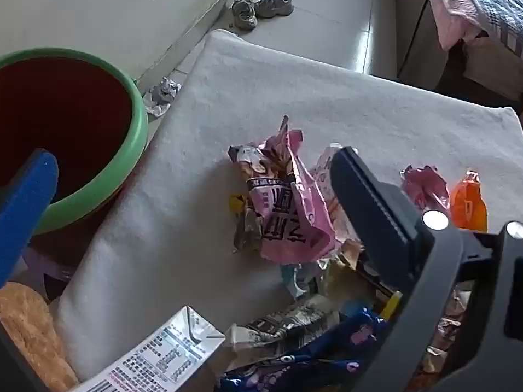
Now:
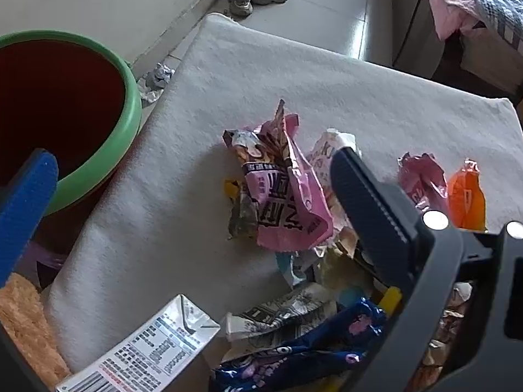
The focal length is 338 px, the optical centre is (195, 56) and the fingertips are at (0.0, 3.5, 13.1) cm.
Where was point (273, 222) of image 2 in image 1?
[277, 236]
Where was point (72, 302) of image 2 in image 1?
[81, 314]
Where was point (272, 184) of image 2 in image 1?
[276, 199]
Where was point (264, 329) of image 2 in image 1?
[268, 339]
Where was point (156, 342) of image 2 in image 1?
[163, 351]
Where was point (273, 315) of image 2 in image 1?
[277, 326]
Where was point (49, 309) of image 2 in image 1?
[58, 320]
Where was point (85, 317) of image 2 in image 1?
[94, 329]
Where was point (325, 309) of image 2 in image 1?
[327, 320]
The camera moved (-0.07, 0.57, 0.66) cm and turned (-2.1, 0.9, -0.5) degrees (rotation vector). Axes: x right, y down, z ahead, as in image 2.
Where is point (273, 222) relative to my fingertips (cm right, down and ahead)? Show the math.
Match in image 1: (277, 236)
Lens distortion: too large to triangulate
Depth ≈ 22.0 cm
Right of the camera ≈ 5.7 cm
Down from the camera ≈ 12.1 cm
From the fingertips = (right, down, depth) - fingertips = (5.7, 12.1, 22.0) - (0.0, 3.5, 13.1) = (5.7, 8.6, 8.9) cm
Would the fingertips close on that exact spot? no
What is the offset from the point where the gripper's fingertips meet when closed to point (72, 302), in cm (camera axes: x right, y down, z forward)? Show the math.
Match in image 1: (81, 314)
Lens distortion: too large to triangulate
Depth ≈ 19.3 cm
Right of the camera ≈ -9.4 cm
Down from the camera ≈ 18.7 cm
From the fingertips = (right, down, depth) - fingertips = (-9.4, 18.7, 19.3) - (0.0, 3.5, 13.1) = (-9.4, 15.2, 6.2) cm
Would the fingertips close on that exact spot? no
